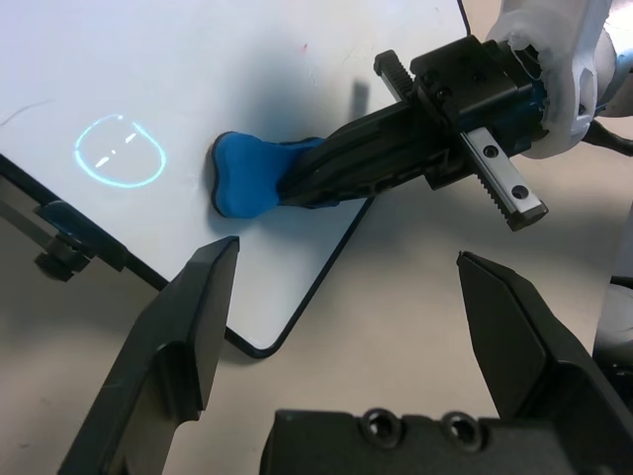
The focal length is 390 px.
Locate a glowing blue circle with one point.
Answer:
[120,152]

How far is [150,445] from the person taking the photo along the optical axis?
70mm

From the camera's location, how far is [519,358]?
8.7 centimetres

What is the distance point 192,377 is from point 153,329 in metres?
0.013

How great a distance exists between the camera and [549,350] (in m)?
0.078

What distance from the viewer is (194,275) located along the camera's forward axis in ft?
0.301

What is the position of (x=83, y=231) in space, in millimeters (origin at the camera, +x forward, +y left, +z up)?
(104, 62, 2)

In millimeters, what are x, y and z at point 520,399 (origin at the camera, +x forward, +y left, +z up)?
(85, -45, -35)

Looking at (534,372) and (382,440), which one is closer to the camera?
(382,440)

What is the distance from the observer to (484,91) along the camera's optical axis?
14.4cm

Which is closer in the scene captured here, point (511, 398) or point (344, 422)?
point (344, 422)

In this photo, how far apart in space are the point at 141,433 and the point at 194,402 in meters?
0.020

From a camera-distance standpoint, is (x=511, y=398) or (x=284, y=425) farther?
(x=511, y=398)

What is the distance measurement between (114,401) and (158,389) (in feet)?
0.037

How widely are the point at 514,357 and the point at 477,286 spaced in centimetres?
2.4

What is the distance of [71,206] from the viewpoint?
0.103 meters

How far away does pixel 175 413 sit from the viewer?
82mm

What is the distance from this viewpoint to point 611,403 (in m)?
0.069
